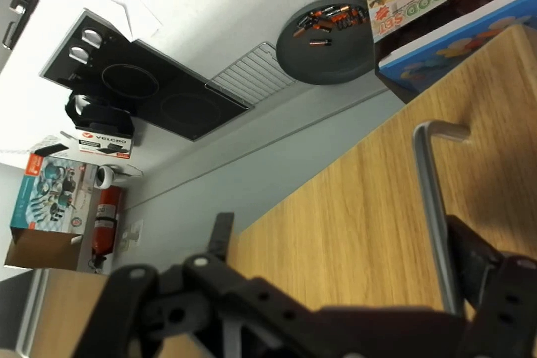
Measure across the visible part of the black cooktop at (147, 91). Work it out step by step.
Actual size: about 49.2 cm
Opposite edges: (63, 42), (213, 129)
Apparent size = sqrt((213 - 63)^2 + (129 - 42)^2) = 173 px
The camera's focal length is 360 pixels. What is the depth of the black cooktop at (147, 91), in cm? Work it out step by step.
Depth = focal length * actual size / apparent size = 360 * 49.2 / 173 = 102.4 cm
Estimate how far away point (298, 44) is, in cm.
84.9
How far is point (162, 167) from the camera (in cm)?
149.9
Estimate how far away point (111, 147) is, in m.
1.217
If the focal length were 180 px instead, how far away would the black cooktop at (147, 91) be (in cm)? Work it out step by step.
Depth = focal length * actual size / apparent size = 180 * 49.2 / 173 = 51.2 cm
